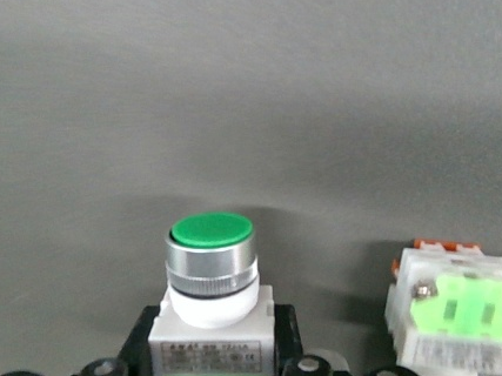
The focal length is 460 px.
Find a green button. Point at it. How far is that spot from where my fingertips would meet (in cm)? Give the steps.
Where the fingertips would meet: at (219, 351), depth ~ 16.4 cm
Green button: at (216, 229), depth ~ 13.6 cm
Forward = object depth - fingertip depth = 13.6 - 16.4 = -2.8 cm
Right of the fingertips ~ 0.1 cm
Down from the fingertips ~ -4.7 cm
Distance = sqrt(forward**2 + right**2 + down**2) = sqrt((-2.8)**2 + 0.1**2 + (-4.7)**2) = 5.5 cm
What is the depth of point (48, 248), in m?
0.182
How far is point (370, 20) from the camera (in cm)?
14.7
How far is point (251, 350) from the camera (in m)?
0.129
